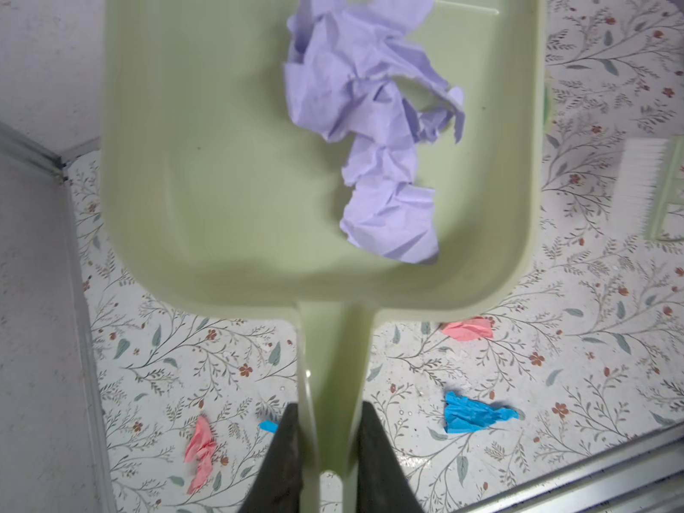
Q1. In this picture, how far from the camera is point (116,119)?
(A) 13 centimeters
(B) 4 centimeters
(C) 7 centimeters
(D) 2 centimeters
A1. (C)

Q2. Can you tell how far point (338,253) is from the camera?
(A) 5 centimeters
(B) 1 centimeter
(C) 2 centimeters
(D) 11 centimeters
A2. (D)

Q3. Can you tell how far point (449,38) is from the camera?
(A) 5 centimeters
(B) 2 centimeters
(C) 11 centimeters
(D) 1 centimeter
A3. (C)

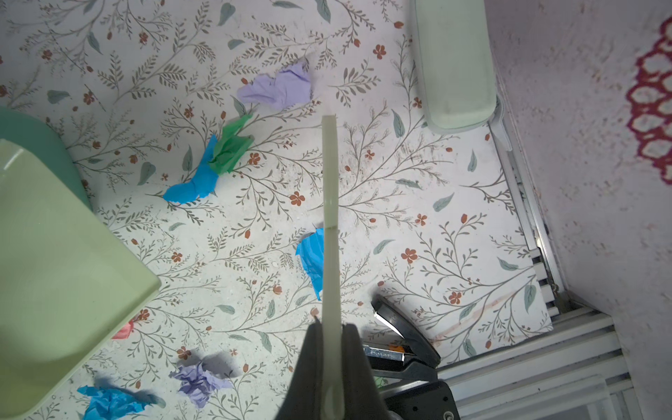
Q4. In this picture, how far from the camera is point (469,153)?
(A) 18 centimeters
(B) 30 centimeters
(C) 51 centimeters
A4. (B)

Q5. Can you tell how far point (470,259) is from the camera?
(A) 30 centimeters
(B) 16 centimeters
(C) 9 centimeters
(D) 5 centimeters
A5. (A)

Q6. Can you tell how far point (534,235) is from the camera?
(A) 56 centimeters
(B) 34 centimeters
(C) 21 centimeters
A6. (B)

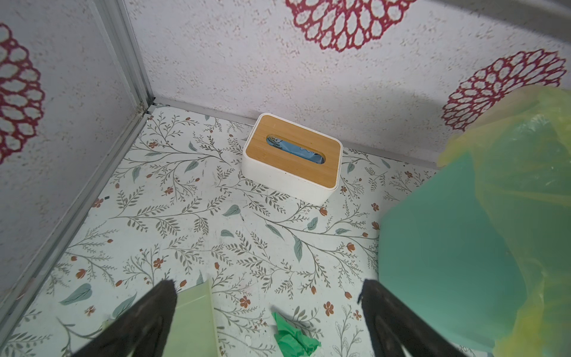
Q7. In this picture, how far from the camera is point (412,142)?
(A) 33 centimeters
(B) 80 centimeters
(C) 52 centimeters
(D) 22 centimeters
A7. (C)

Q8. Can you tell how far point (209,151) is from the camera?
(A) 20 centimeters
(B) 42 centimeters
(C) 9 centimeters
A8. (B)

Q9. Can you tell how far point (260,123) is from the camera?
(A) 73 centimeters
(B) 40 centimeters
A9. (B)

